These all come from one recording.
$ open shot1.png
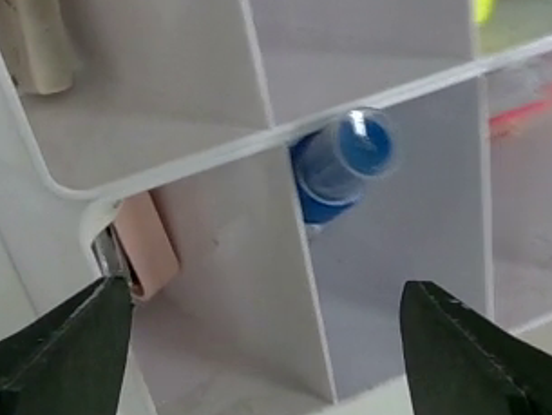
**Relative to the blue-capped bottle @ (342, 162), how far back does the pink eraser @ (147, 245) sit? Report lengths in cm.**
approximately 7.0 centimeters

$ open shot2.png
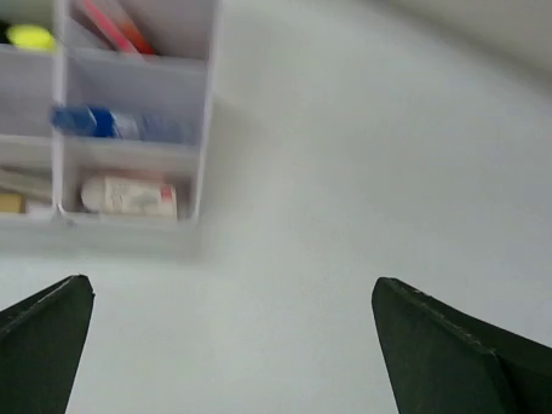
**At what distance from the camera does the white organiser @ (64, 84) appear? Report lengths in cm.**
approximately 28.8 centimeters

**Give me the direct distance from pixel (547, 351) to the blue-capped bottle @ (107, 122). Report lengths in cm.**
approximately 28.8 centimeters

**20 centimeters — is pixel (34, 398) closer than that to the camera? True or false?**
true

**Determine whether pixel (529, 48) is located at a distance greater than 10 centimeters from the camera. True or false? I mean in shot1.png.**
true

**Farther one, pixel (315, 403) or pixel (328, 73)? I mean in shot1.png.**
pixel (315, 403)

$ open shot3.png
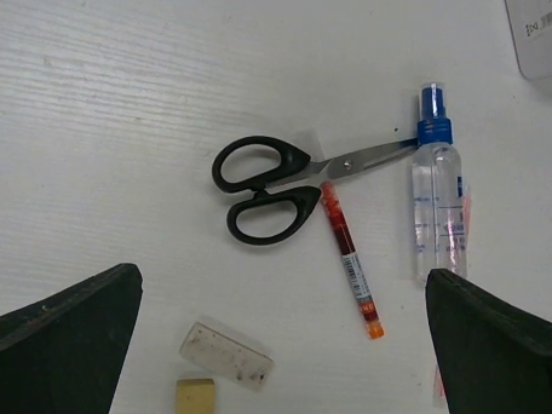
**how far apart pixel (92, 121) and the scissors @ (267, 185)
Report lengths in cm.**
approximately 10.8 centimeters

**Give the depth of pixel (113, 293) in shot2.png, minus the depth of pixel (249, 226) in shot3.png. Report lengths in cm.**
8.2 centimeters

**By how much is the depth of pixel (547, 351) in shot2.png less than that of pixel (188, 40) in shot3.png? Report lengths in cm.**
20.5 centimeters

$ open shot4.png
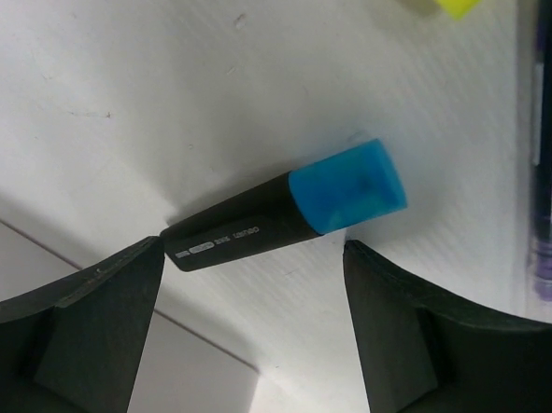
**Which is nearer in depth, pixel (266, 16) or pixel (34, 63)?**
pixel (266, 16)

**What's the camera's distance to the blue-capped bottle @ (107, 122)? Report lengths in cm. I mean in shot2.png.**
approximately 31.3 centimeters

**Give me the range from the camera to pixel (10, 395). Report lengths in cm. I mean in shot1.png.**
approximately 8.6 centimeters

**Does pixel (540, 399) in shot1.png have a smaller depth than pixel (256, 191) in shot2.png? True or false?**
true

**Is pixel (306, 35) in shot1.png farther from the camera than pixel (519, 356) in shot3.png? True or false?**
true

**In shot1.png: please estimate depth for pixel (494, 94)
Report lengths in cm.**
approximately 18.6 centimeters

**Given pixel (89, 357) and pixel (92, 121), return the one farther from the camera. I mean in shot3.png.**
pixel (92, 121)

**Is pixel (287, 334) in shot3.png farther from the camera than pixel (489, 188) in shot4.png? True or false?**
true

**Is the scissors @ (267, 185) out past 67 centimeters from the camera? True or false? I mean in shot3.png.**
false

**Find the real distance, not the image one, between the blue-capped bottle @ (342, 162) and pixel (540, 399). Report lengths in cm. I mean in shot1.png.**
approximately 8.6 centimeters

